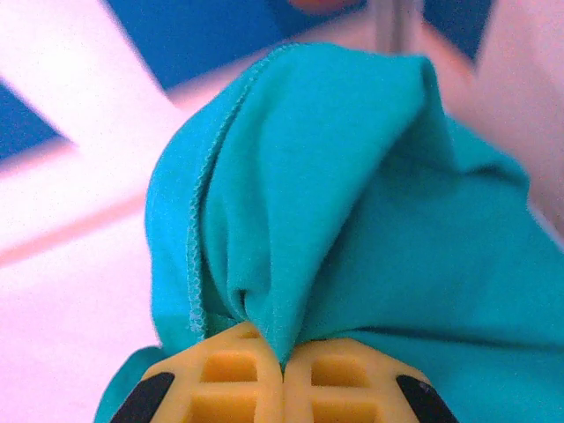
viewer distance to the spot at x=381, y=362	6.7cm
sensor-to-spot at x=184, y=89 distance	39.3cm
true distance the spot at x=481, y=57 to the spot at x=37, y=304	57.6cm
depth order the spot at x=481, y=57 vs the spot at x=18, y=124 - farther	The spot at x=18, y=124
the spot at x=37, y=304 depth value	45.0cm
